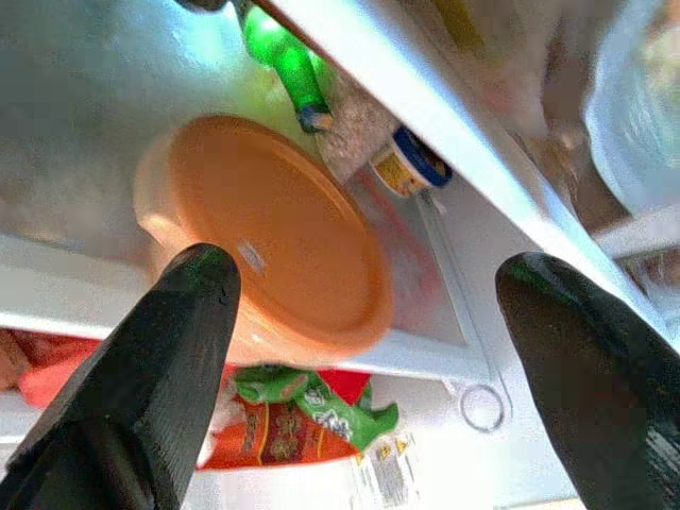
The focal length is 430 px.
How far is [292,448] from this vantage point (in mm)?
455

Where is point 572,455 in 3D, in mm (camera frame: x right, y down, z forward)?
(40, 35, 74)

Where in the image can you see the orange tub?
(278,236)

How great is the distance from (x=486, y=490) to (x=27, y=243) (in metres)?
0.449

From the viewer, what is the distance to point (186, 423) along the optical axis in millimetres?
69

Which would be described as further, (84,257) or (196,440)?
(84,257)

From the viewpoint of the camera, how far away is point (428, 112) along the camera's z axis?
0.110m

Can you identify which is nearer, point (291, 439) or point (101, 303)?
point (101, 303)

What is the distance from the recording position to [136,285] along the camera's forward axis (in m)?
0.182

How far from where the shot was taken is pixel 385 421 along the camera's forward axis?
0.422m

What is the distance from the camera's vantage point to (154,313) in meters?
0.069

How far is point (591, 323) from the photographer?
0.070 metres

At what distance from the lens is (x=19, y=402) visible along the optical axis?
0.311 metres

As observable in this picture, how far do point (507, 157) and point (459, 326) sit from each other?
1.050ft

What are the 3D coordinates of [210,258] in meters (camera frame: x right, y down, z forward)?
(-0.028, 0.001, 0.091)

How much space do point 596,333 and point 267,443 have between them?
42.0cm

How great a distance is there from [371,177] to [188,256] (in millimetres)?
387

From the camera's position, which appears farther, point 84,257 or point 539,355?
point 84,257
